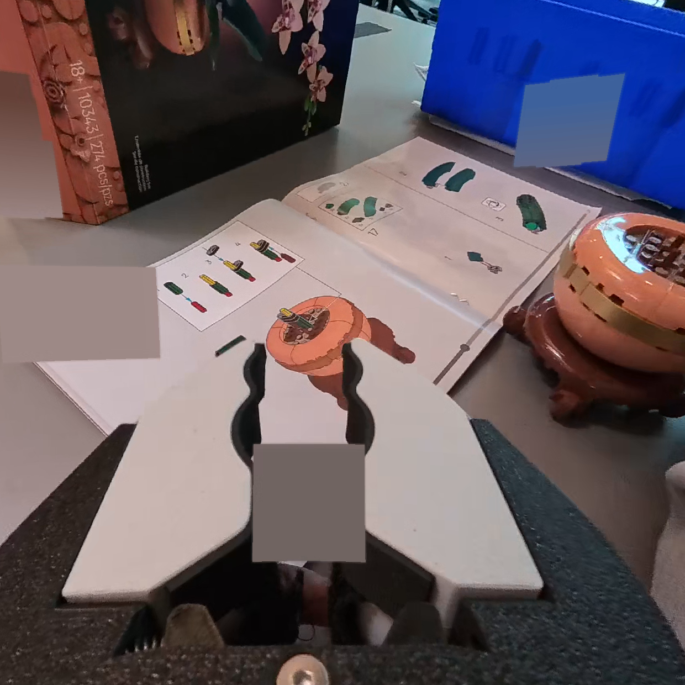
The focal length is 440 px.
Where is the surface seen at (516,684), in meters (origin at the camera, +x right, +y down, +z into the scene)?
(0.019, 0.038, 0.048)

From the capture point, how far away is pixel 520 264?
318 millimetres

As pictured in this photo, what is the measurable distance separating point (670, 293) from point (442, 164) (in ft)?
0.897

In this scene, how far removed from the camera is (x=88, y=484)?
0.075 m

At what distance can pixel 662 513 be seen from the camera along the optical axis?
198 mm

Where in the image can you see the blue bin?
(633, 74)

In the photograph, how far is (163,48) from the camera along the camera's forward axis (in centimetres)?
25.5

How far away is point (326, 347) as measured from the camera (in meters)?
0.232

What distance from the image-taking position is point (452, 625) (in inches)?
2.48

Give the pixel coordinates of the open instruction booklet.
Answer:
[376,258]

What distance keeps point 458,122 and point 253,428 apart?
44.8cm

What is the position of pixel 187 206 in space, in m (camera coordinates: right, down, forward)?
(-0.108, -0.092, 0.304)

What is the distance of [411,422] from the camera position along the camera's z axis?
9.5cm

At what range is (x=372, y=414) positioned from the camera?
0.096m
